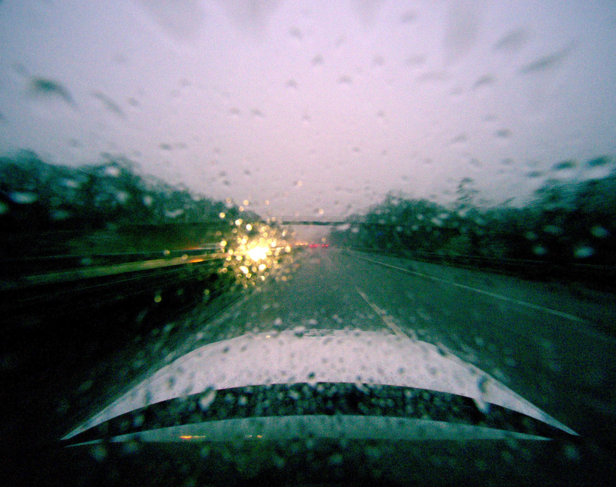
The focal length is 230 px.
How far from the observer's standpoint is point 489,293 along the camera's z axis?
22.7 ft

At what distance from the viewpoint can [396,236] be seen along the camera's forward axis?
142 feet

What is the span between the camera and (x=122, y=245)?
33452mm

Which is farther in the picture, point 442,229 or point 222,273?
point 442,229

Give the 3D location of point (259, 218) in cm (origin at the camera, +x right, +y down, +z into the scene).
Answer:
(-979, -429, 4252)

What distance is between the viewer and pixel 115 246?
33.0 metres

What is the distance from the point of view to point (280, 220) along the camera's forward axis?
42.6 m

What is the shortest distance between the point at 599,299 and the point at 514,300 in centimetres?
238

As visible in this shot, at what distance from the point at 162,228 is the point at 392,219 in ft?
142

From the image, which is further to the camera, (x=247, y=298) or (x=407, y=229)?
(x=407, y=229)

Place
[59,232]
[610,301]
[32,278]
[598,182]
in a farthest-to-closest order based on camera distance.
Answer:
[59,232], [598,182], [610,301], [32,278]

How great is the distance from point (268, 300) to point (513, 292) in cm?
733

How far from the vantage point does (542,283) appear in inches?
343

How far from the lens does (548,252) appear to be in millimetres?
14680

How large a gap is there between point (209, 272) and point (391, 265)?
11899mm

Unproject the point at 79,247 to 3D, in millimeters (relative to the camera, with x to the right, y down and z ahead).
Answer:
(-36766, 776, 36458)

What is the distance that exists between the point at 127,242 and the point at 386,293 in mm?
39791

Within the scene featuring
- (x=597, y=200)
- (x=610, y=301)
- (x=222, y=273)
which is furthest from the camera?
(x=597, y=200)

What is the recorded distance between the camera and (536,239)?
114 feet

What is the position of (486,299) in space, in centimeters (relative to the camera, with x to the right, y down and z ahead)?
(469, 152, 622)

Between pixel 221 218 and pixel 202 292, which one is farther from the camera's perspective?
pixel 221 218

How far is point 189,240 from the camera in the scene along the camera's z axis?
139ft

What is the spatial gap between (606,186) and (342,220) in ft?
136
